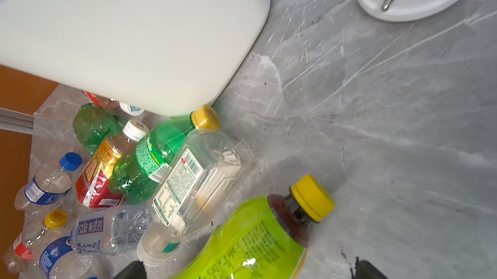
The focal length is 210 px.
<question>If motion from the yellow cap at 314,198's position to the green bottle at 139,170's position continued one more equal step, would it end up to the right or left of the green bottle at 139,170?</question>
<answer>left</answer>
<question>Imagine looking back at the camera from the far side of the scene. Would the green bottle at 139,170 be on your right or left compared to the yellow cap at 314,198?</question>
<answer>right</answer>
